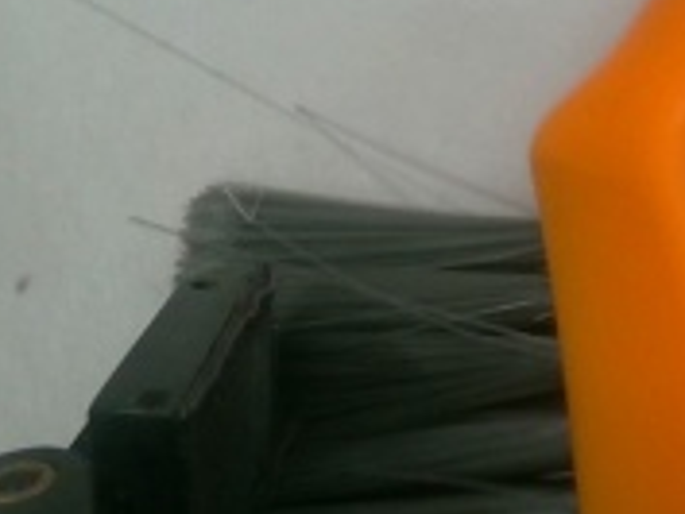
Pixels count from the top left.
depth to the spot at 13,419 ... 13.0 cm
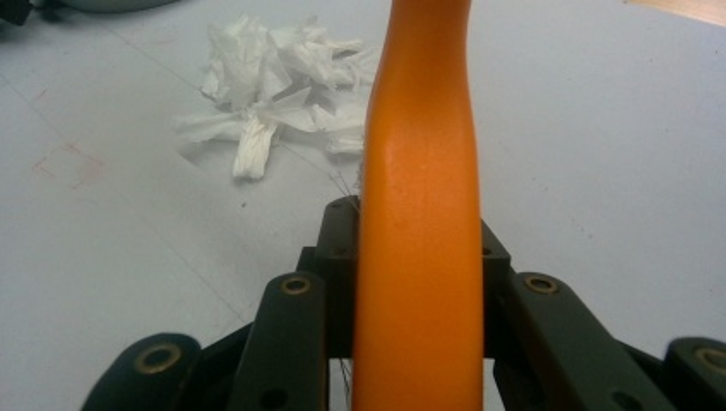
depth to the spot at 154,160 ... 24.5 cm
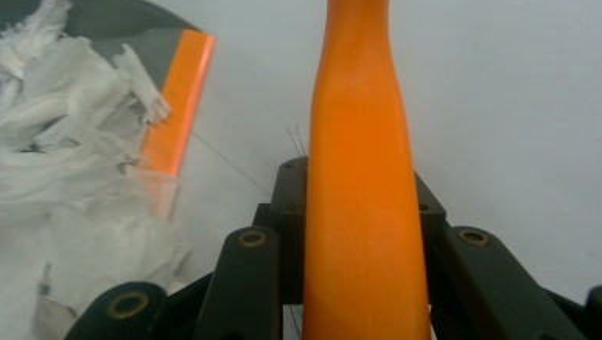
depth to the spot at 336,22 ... 9.2 cm
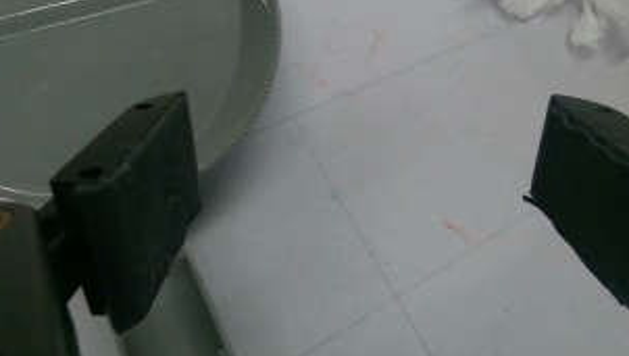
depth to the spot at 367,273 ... 18.7 cm
